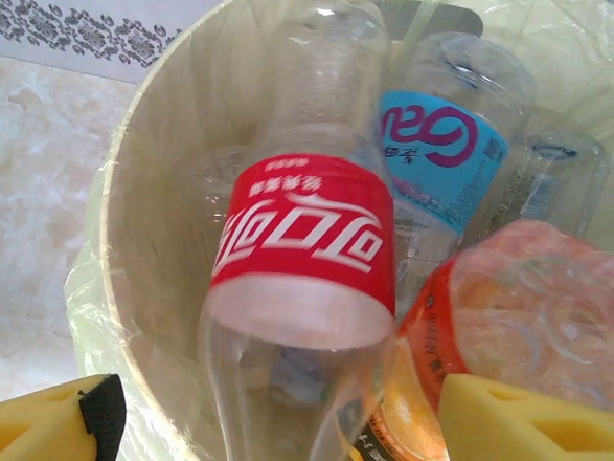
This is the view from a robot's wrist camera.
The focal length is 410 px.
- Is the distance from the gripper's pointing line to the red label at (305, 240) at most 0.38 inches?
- No.
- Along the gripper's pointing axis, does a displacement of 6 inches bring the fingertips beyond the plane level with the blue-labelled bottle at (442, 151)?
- Yes.
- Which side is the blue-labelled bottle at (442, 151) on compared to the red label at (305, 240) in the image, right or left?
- Right.
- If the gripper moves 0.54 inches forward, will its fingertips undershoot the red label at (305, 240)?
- Yes.
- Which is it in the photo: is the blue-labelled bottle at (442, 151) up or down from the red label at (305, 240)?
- Up.
